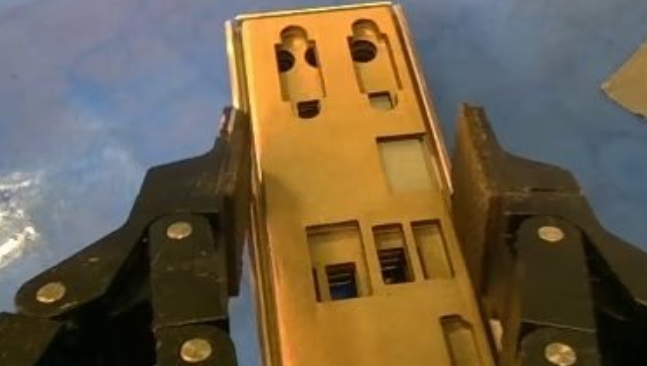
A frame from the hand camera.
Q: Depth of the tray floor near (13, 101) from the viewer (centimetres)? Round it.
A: 22 centimetres
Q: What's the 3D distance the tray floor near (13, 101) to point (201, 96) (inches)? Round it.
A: 2 inches
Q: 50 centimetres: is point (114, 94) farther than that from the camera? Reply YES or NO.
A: NO
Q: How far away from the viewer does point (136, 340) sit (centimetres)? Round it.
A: 12 centimetres
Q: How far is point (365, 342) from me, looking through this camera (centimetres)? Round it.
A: 14 centimetres
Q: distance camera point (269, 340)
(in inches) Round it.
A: 6 inches
